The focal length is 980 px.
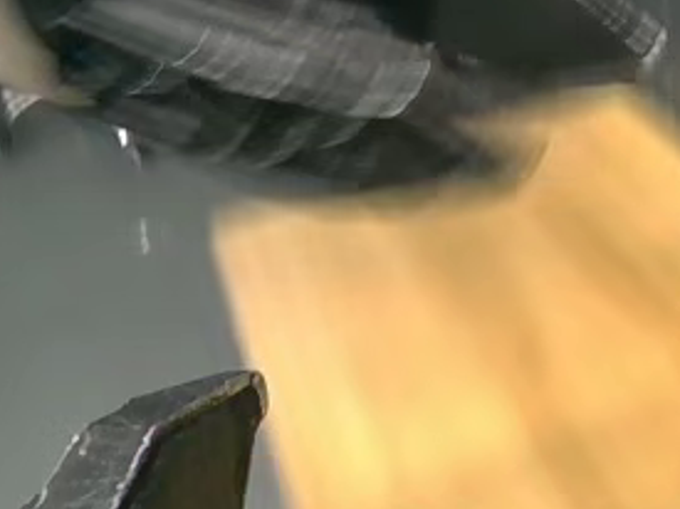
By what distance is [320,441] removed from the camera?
0.41 metres

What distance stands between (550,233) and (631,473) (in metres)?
0.16

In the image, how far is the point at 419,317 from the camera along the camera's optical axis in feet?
1.52

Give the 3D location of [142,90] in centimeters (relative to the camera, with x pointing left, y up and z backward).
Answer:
(3.4, 2.9, -18.4)

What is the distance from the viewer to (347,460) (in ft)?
1.32

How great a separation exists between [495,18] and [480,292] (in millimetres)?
283

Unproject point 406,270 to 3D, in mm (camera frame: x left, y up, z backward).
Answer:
(-35, -8, -494)

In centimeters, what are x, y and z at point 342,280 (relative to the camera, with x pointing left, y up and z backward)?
(-0.3, -1.3, -50.1)

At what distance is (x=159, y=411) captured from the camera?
0.285 feet

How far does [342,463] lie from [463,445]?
0.164ft

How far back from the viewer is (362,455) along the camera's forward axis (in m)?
0.40

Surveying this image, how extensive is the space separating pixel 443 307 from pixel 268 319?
0.286 ft

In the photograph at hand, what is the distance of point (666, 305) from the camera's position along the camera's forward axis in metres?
0.43

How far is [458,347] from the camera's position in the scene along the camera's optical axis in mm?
440

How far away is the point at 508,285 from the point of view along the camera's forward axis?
1.531 feet

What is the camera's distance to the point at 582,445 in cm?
37.5
